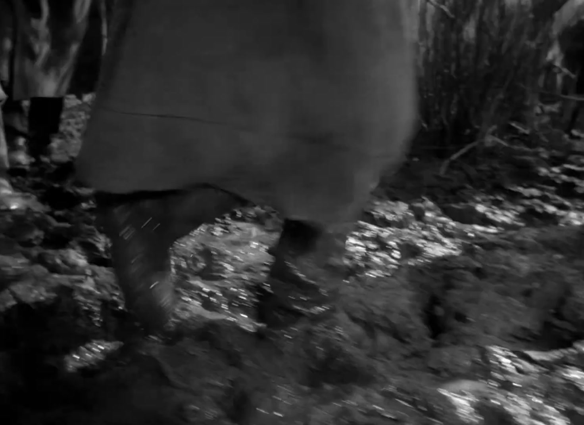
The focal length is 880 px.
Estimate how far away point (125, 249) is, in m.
1.613
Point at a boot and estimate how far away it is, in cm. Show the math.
Location: (152, 250)
Edges: (139, 350), (162, 192)
Apparent size = √((162 − 139)² + (350 − 192)²) = 160 px
Real size ≈ 29.6 cm
Distance from the camera = focal length × real size ÷ apparent size = 880 × 29.6 ÷ 160 = 162.8 cm
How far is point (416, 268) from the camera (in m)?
1.998
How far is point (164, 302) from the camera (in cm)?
166.0
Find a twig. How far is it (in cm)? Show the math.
Location: (457, 156)
Edges: (438, 172), (482, 139)
Apparent size = √((482 − 438)² + (172 − 139)²) = 55 px
Real size ≈ 17.5 cm
Distance from the camera = focal length × real size ÷ apparent size = 880 × 17.5 ÷ 55 = 280.0 cm
